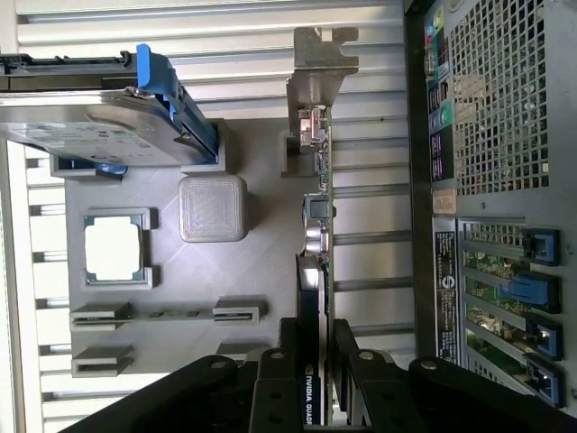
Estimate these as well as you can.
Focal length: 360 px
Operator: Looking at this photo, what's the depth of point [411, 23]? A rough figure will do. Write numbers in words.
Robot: twenty-eight centimetres
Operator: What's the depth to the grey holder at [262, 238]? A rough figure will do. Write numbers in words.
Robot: twenty-nine centimetres
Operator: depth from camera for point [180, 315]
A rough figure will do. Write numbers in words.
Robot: twenty-nine centimetres
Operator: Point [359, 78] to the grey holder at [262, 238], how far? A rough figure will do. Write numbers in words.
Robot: fifteen centimetres
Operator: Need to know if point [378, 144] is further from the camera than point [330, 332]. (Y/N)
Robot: Y
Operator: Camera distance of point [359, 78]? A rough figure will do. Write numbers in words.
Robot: twenty-nine centimetres
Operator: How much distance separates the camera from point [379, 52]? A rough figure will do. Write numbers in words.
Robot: twenty-nine centimetres
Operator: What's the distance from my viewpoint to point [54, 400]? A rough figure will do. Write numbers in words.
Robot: thirty centimetres
